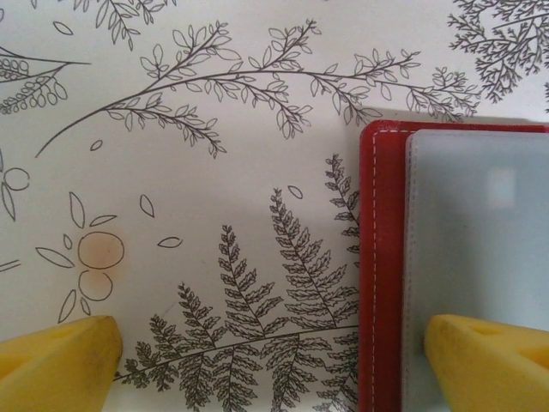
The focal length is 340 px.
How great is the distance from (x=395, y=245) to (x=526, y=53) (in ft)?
0.24

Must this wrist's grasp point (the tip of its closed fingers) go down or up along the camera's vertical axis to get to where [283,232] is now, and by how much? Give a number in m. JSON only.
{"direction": "up", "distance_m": 0.027}

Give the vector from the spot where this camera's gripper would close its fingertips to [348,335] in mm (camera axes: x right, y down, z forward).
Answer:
(20, 4, 7)

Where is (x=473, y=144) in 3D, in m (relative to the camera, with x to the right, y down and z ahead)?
(0.054, -0.017, 0.091)

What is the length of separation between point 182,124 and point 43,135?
39 millimetres

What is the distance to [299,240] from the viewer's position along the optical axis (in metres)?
0.10

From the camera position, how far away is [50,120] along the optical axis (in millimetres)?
93

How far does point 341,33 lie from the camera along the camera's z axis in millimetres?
99

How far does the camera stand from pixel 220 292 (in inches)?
3.83

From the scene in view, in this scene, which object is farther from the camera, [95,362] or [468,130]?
[468,130]

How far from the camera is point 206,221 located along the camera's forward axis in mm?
97

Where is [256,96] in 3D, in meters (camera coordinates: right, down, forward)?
(-0.006, -0.032, 0.097)

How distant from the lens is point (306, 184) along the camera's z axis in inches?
3.89

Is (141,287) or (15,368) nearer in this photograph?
(15,368)

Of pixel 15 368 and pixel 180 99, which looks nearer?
pixel 15 368

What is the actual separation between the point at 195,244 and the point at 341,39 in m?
0.07

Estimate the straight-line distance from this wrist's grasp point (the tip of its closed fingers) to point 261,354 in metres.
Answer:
0.01

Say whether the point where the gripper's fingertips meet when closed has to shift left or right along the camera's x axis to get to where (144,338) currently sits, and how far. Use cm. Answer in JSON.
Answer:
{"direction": "left", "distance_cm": 4.0}

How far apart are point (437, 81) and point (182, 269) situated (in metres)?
0.10

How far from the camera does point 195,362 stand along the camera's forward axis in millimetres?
97

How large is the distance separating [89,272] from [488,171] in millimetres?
116

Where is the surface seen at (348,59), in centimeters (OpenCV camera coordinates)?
(2.1, -4.4, 9.9)

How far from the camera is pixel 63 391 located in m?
0.07

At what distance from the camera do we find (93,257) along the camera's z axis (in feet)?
0.31

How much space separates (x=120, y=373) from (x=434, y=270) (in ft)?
0.31
